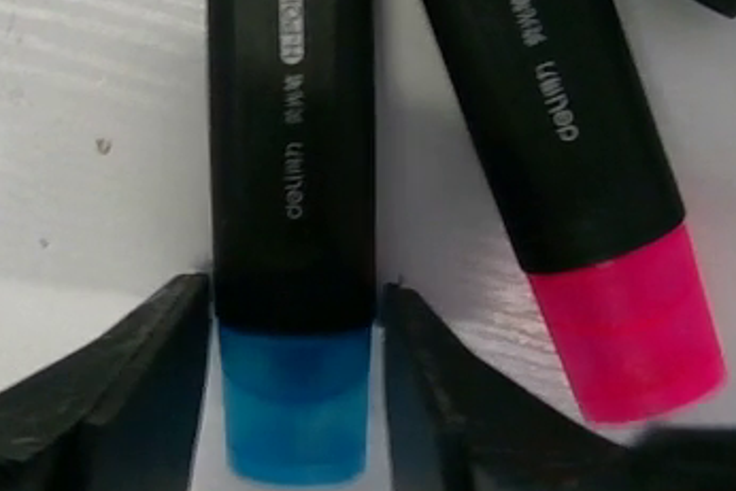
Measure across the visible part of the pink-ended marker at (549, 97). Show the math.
Physical span ≈ 2.5 cm
Endpoints: (468, 127), (634, 67)
Span in the image = √((634 − 468)² + (127 − 67)²) = 177 px
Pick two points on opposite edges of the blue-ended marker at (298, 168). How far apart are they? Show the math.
Physical span ≈ 2.5 cm
Endpoints: (211, 170), (373, 168)
Span in the image = √((373 − 211)² + (170 − 168)²) = 162 px
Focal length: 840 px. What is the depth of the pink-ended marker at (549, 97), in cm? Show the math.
Depth = focal length × physical span ÷ span in the image = 840 × 2.5 ÷ 177 = 11.9 cm
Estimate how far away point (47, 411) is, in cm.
8.6
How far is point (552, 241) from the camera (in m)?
0.128
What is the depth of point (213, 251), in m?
0.138
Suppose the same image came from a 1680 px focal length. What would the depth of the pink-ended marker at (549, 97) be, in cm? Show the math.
Depth = focal length × physical span ÷ span in the image = 1680 × 2.5 ÷ 177 = 23.7 cm
